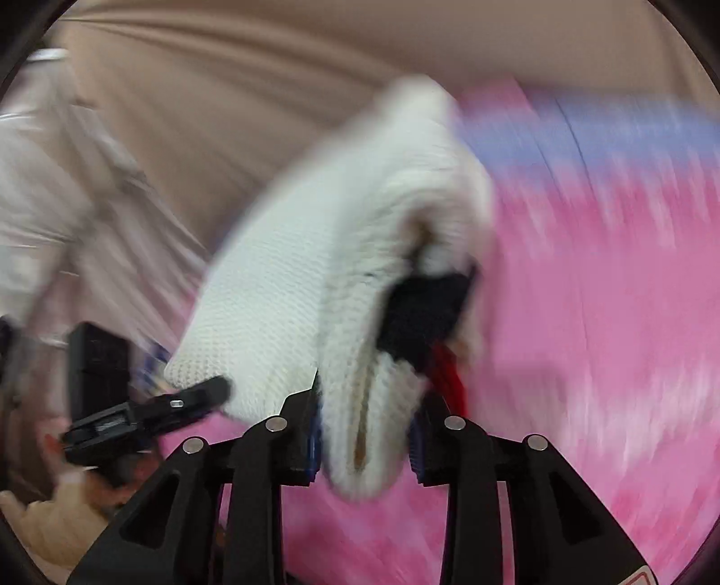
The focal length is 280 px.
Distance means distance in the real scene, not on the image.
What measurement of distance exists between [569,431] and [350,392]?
22.4 cm

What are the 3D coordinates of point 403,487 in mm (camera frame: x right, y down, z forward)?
(42, 181, 231)

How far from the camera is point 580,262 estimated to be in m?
0.228

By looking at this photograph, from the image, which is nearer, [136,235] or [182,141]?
[182,141]

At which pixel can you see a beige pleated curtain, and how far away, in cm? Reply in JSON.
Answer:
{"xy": [224, 112], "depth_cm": 51.6}

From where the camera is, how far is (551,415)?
193 millimetres

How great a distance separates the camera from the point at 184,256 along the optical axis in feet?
2.588

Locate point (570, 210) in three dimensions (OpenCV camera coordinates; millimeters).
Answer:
(252, -112, 253)

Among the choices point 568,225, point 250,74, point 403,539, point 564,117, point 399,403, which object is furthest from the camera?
point 250,74

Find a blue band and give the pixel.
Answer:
(607, 131)

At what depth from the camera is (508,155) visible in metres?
0.334

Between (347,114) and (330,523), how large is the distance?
75.7 cm

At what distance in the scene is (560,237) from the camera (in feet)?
0.822

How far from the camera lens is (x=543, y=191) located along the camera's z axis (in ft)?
0.927

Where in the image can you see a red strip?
(447,378)

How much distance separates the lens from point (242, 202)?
716mm

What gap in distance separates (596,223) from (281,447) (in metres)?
0.362

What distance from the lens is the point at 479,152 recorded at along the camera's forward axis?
0.363 meters

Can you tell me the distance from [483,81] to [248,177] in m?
0.664

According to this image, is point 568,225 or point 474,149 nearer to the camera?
point 568,225
